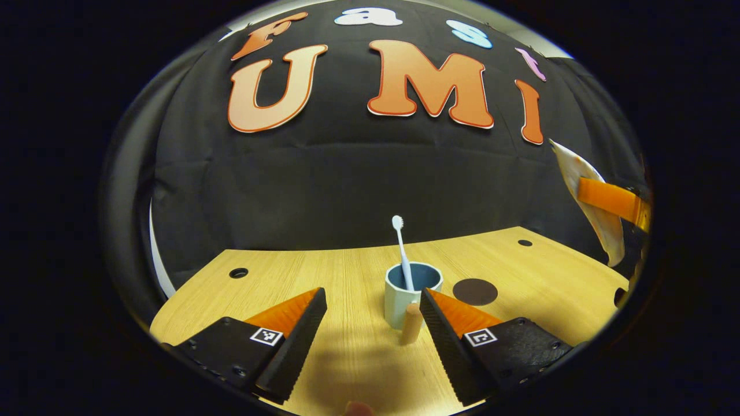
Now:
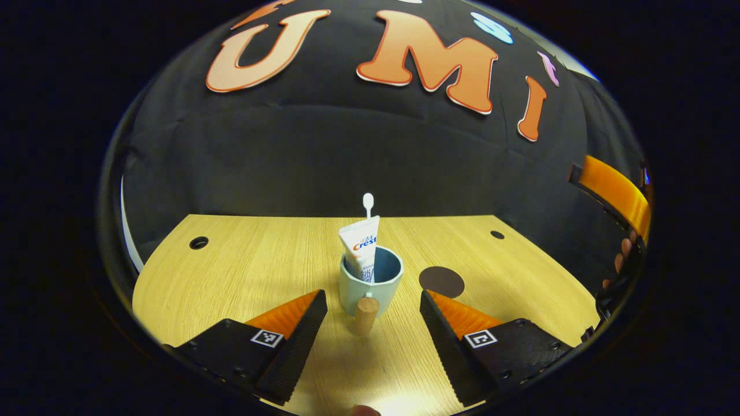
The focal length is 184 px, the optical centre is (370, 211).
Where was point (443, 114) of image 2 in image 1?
[451, 136]
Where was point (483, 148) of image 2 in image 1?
[494, 162]
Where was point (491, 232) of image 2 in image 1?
[519, 241]
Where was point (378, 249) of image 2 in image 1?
[413, 265]
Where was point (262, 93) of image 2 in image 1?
[286, 134]
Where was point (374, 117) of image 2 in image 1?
[391, 149]
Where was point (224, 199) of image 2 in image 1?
[261, 234]
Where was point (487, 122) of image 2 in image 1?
[492, 135]
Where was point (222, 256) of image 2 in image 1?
[263, 284]
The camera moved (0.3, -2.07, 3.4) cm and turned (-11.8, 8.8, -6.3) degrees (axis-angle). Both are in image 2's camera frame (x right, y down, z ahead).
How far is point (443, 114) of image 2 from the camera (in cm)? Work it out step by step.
In image 1: (451, 136)
Lens distortion: too large to triangulate
Estimated depth ~ 37.7 cm
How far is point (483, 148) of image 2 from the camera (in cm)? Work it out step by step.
In image 1: (494, 162)
Lens distortion: too large to triangulate
Estimated depth ~ 46.4 cm
